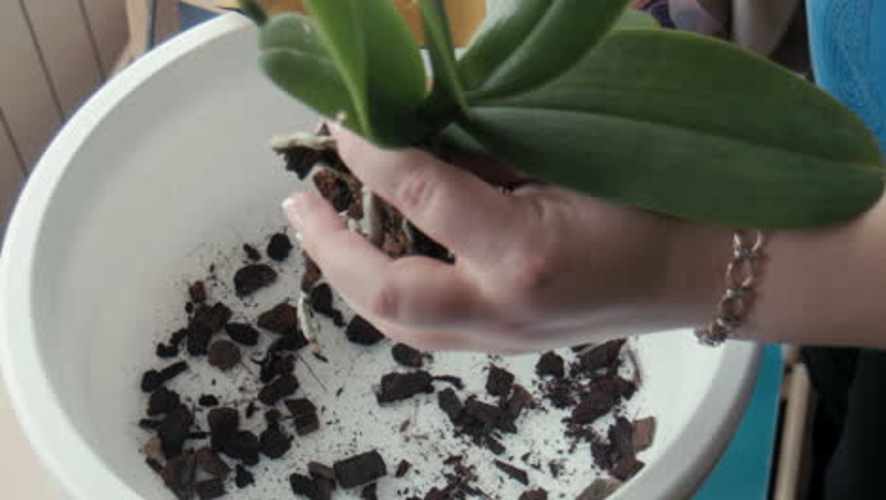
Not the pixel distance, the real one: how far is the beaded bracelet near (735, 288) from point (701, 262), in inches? 0.7 inches
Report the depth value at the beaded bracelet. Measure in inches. 24.3 inches
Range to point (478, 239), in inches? 23.3 inches
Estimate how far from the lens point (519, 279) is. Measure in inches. 23.1 inches
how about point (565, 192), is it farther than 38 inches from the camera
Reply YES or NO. NO
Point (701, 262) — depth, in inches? 24.4 inches
